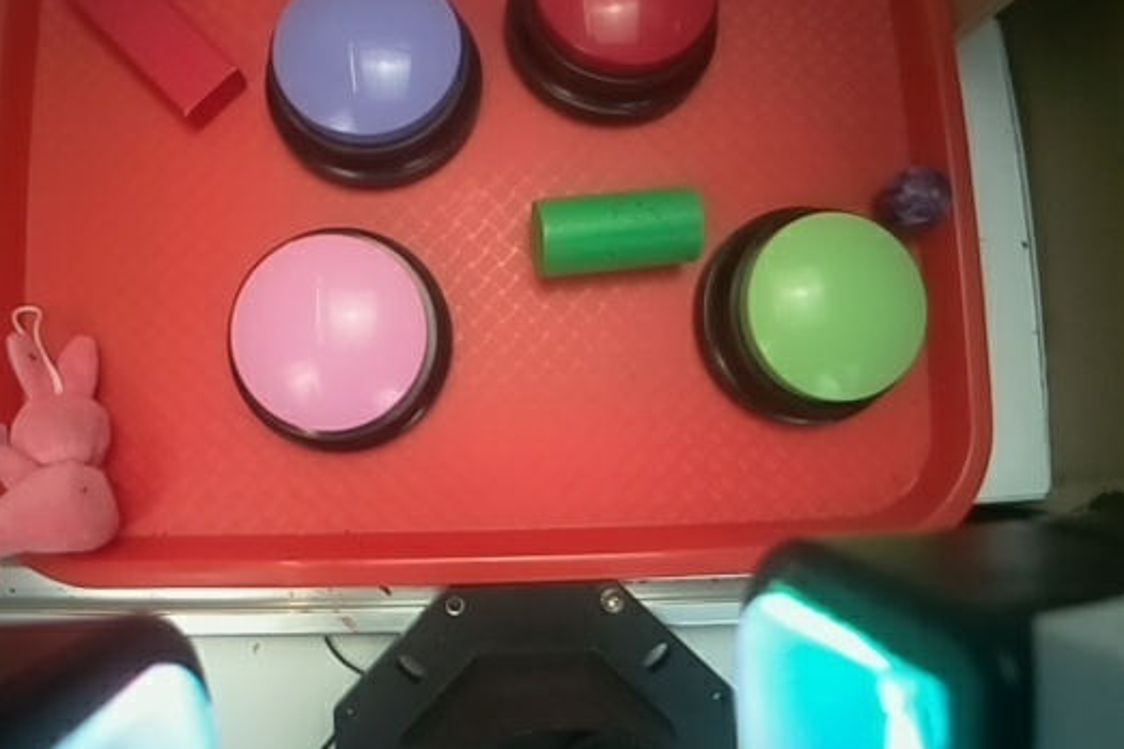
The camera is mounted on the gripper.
- What does the green cylinder measure across?
A) 2.5 inches
B) 1.7 inches
C) 1.1 inches
D) 3.7 inches
- C
- Distance from the green button at [827, 306] to the tray at [149, 457]?
A) 17.7 inches
B) 10.4 inches
C) 6.1 inches
D) 30.1 inches
- B
- Longest side of the green cylinder — how long?
A) 2.5 inches
B) 4.2 inches
- A
